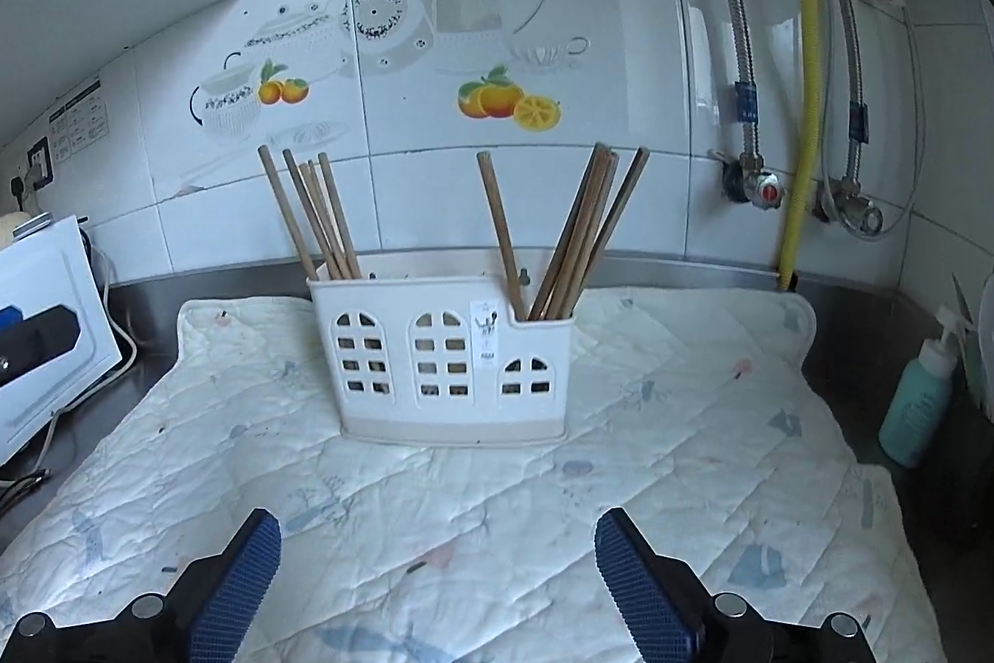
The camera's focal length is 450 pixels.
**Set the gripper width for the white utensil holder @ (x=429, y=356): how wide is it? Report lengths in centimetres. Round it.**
approximately 19 cm

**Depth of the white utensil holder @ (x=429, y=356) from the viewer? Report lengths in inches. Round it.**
approximately 13 in

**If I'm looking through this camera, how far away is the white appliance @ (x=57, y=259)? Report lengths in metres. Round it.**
approximately 0.44 m

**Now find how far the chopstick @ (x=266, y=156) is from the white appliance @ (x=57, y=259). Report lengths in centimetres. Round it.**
approximately 44 cm

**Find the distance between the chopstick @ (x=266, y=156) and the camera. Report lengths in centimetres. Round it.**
approximately 27 cm

